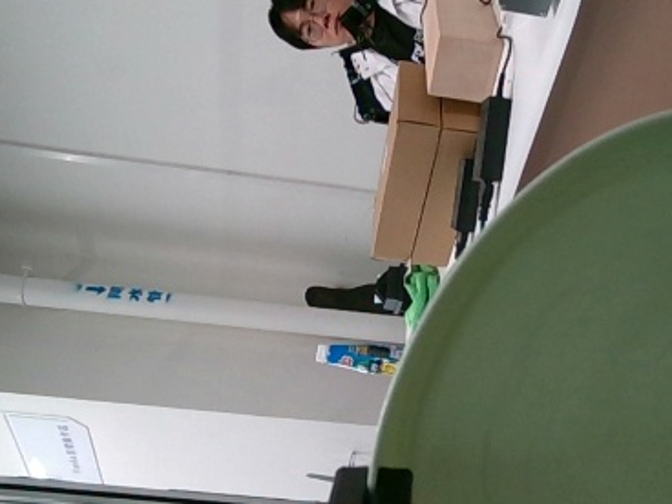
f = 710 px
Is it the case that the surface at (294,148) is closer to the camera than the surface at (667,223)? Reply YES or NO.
NO
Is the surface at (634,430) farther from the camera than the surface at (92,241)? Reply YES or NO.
NO
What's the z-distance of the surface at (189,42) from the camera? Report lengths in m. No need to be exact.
2.5
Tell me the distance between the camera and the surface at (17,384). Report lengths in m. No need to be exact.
2.8
